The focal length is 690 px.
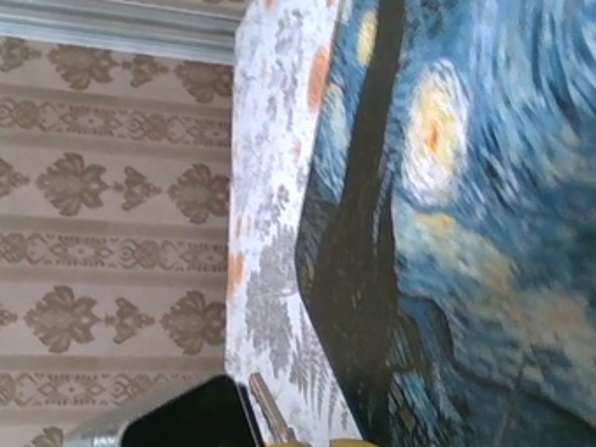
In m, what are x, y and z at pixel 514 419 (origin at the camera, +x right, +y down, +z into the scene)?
(0.027, 0.025, 0.086)

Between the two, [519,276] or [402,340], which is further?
[402,340]

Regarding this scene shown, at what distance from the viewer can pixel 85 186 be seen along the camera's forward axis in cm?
73.2

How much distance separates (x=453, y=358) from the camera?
3.92 inches

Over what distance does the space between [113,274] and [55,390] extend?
0.129 m

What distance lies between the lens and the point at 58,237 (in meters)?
0.716

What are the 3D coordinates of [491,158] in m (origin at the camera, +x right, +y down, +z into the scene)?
(0.026, -0.009, 0.091)

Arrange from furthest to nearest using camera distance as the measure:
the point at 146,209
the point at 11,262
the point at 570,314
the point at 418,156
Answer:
the point at 146,209 > the point at 11,262 > the point at 418,156 > the point at 570,314

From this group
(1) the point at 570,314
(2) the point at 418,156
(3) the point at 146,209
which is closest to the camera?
(1) the point at 570,314

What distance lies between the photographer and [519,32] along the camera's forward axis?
0.288 feet

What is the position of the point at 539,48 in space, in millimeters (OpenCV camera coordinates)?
(30, -22, 84)

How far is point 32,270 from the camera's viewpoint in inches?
27.71

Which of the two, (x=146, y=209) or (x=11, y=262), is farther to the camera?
(x=146, y=209)

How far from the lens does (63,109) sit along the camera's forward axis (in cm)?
73.8

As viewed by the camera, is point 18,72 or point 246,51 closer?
point 246,51

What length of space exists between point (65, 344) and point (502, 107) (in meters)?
0.680

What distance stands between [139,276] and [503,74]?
0.677 m

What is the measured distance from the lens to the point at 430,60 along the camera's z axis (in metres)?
0.110

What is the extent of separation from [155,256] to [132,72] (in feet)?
0.683

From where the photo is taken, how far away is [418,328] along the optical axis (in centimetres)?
10.9

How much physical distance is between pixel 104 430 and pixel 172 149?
0.629 metres

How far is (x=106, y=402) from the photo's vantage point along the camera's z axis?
703mm

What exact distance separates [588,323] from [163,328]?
68.7cm
